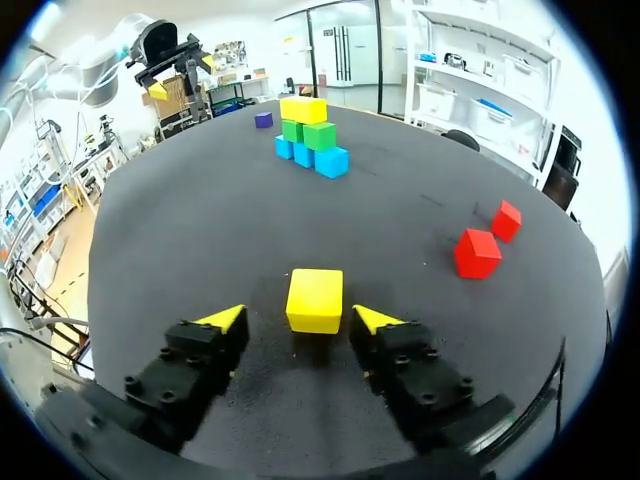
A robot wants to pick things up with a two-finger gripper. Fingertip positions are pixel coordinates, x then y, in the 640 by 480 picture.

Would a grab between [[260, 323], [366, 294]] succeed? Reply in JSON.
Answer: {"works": true}

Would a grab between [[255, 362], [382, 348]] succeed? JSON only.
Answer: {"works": false, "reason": "misses"}

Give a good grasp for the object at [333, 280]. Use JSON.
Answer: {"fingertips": [[277, 306], [357, 313]]}

